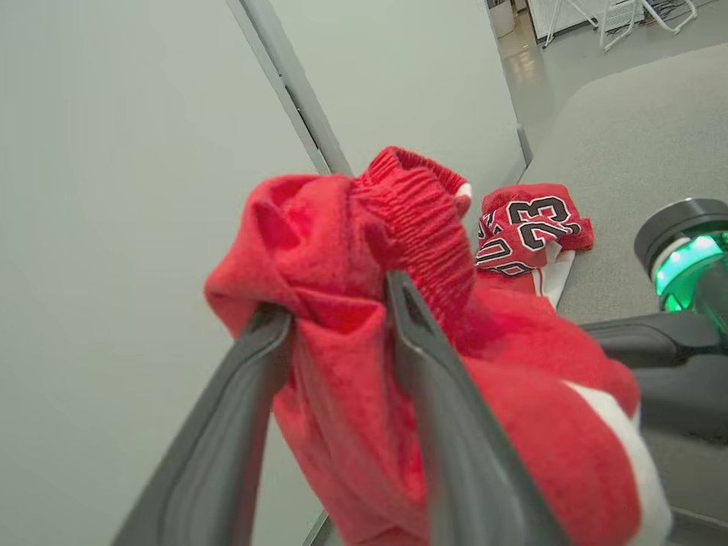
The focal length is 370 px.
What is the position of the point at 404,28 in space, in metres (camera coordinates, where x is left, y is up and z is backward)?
(-0.105, 0.620, -0.908)

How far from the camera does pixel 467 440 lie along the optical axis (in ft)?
0.216

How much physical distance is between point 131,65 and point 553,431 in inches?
22.90

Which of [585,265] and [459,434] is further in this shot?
[585,265]

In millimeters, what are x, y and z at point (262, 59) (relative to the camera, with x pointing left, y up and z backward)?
(173, 366, -598)

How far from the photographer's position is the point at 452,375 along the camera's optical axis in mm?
78

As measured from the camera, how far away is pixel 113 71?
0.421 meters

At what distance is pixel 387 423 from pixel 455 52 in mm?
1262

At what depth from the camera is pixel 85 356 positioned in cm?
41.0

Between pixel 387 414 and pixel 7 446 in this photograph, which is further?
pixel 7 446

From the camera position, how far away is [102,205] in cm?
42.0

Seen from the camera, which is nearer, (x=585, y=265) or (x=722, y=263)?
(x=722, y=263)

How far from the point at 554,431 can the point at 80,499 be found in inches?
21.82

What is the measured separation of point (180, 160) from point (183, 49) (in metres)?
0.163

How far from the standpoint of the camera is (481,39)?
123.6cm

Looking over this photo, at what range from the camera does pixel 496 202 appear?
54.9 centimetres

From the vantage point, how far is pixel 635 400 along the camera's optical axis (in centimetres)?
10.7
